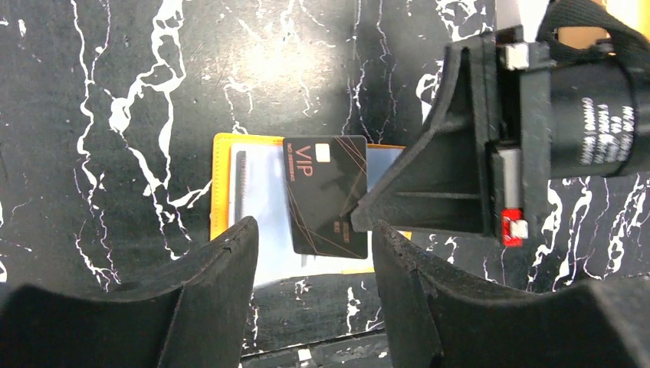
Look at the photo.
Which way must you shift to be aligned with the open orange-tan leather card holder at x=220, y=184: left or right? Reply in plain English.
The open orange-tan leather card holder at x=220, y=184? left.
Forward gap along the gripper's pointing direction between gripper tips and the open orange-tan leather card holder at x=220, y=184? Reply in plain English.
6.5 cm or so.
